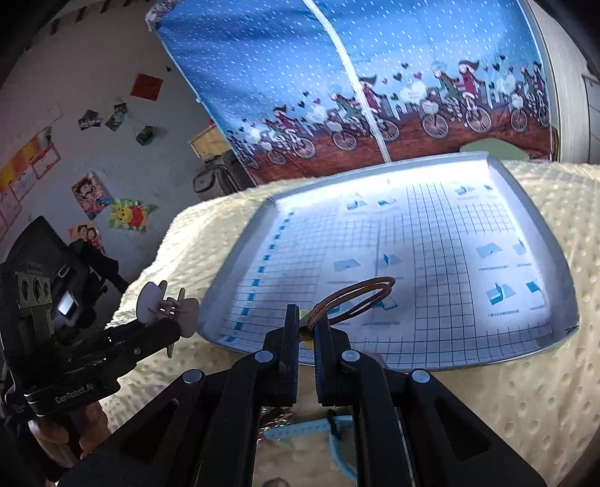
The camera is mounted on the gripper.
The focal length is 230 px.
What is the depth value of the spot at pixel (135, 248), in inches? ~65.9 in
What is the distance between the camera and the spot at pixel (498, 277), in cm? ~14.1 cm
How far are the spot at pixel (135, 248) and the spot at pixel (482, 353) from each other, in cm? ~225.2 cm
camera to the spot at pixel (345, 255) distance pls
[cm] ~24.2 cm
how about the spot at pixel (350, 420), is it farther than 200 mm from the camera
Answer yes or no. no
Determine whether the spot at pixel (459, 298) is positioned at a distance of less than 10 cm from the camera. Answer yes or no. no
